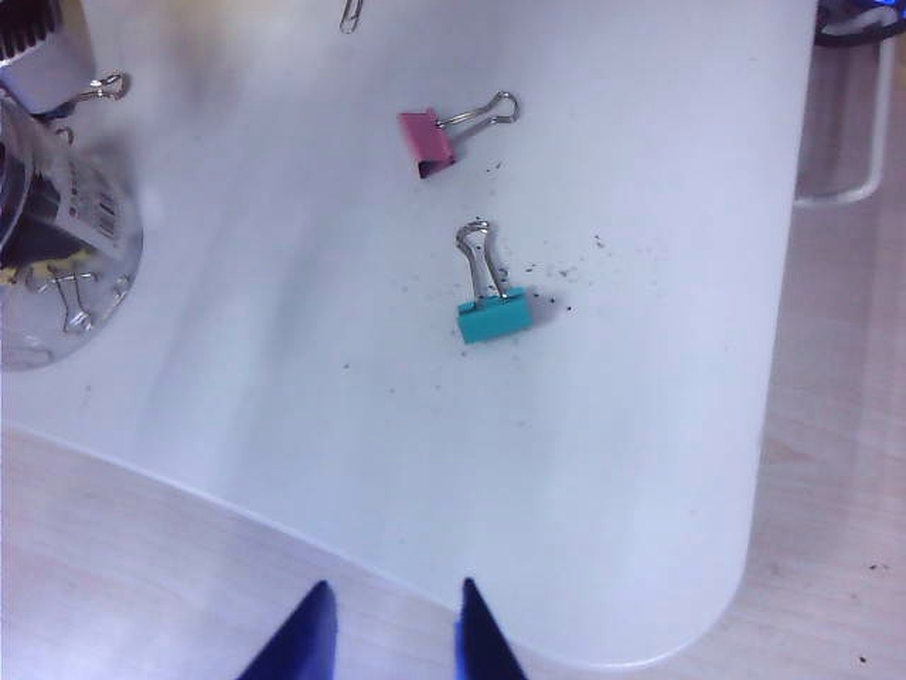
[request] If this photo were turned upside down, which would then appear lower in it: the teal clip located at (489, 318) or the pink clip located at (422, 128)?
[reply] the pink clip
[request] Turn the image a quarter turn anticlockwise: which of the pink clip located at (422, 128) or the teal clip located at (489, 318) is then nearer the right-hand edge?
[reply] the teal clip
